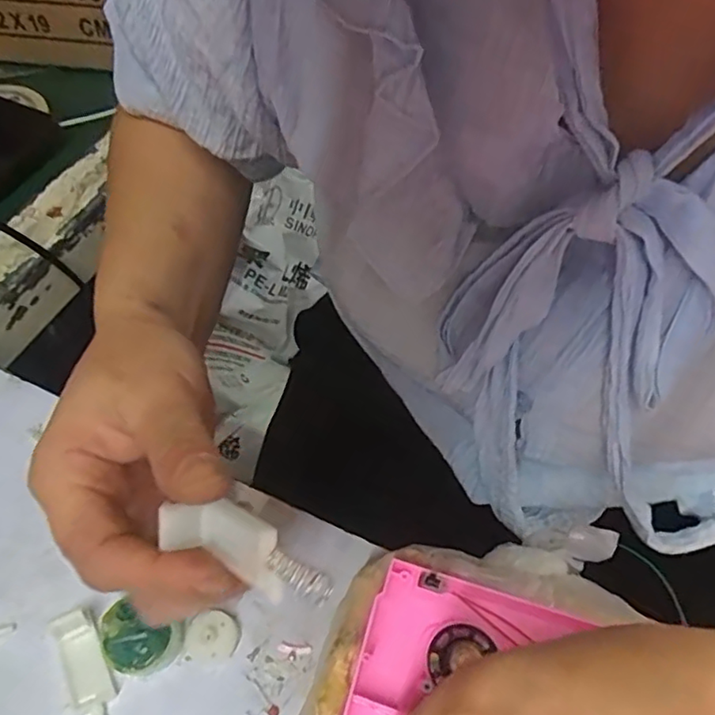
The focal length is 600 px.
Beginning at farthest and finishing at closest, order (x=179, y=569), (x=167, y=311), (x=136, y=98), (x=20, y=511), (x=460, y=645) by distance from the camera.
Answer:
1. (x=136, y=98)
2. (x=20, y=511)
3. (x=167, y=311)
4. (x=460, y=645)
5. (x=179, y=569)

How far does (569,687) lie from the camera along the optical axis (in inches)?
6.11

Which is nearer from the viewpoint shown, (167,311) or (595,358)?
(595,358)

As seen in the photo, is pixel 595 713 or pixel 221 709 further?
pixel 221 709

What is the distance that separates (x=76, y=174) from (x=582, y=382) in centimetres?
38.1

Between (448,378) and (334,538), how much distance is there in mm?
106

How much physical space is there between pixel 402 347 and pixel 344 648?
0.135 metres

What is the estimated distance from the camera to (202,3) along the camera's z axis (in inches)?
10.25

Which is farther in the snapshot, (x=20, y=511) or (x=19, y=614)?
(x=20, y=511)

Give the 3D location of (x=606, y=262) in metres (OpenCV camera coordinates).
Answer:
(0.091, -0.034, 0.224)

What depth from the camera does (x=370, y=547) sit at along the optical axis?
0.963 ft

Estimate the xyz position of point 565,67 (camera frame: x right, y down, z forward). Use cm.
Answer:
(6.0, -8.4, 18.0)

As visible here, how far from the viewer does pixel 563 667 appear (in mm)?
160

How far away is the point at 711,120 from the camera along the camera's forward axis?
177 millimetres

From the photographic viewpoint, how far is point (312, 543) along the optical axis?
0.292 m

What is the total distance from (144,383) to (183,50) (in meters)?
0.175

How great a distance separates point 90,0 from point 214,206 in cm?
28.0

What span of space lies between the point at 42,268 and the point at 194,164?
136mm

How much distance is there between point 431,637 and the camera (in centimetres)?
23.9

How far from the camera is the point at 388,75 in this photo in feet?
0.597

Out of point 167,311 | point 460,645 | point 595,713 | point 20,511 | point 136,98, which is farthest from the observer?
point 136,98

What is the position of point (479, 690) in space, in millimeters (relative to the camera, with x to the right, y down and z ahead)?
(33, 90, 158)

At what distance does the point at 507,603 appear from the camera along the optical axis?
9.52 inches
